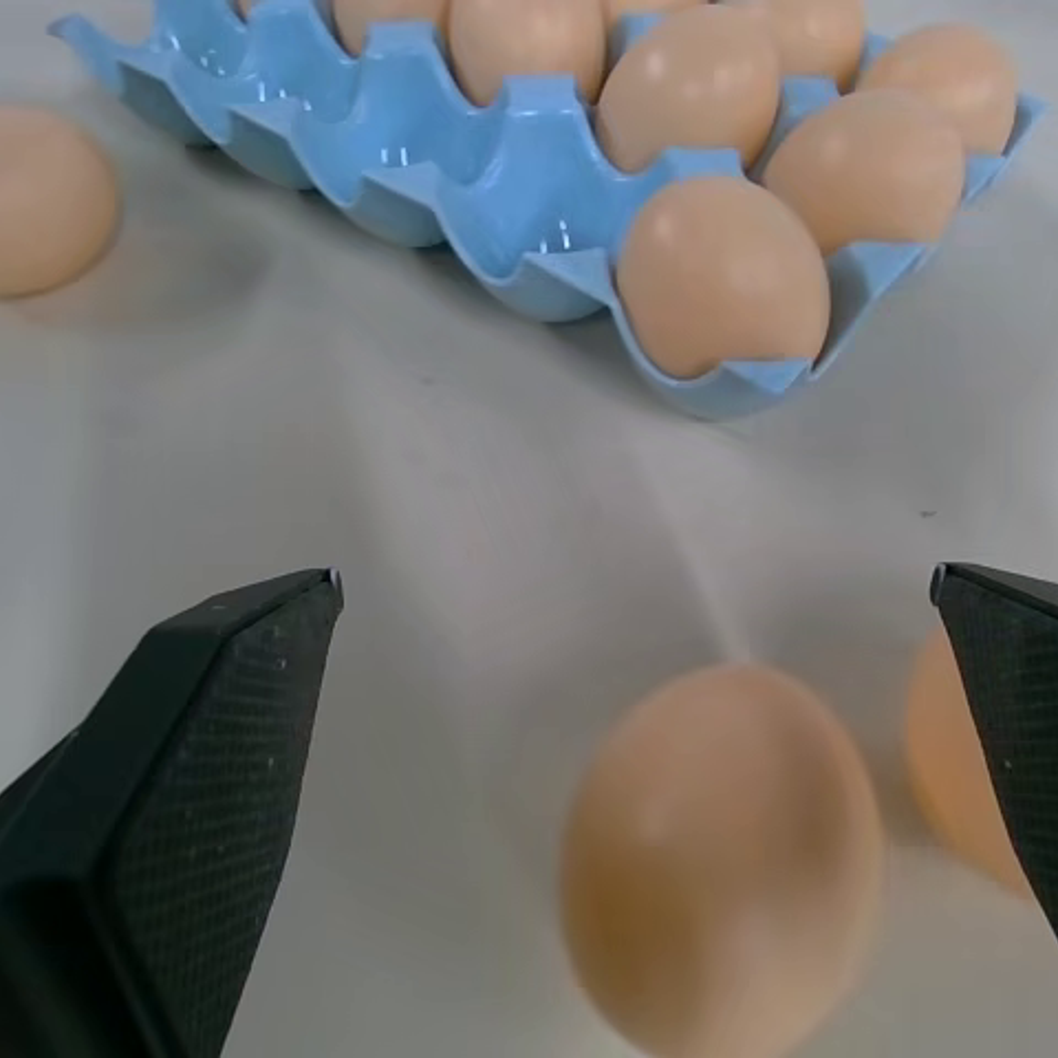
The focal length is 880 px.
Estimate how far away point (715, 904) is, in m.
0.099
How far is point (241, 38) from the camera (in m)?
0.259
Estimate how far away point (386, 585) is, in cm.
16.6
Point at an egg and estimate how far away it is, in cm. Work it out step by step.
Position in the image: (693, 82)
Endpoints: (605, 91), (776, 82)
Size in pixels = sqrt((776 - 605)**2 + (91 - 82)**2) = 171 px
Actual size ~ 4.3 cm
Distance = focal length * actual size / size in pixels = 880 * 4.3 / 171 = 22.1 cm
